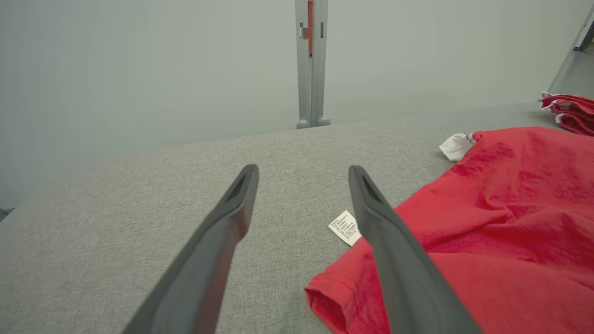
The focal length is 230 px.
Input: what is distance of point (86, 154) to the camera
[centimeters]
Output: roughly 61.5 cm
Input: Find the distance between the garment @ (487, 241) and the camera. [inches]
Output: roughly 7.4 in
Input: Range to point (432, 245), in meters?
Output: roughly 0.180 m
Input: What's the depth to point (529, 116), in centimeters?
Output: roughly 40.7 cm
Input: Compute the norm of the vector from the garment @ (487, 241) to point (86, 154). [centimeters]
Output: roughly 86.7 cm
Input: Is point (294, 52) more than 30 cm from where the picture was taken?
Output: yep
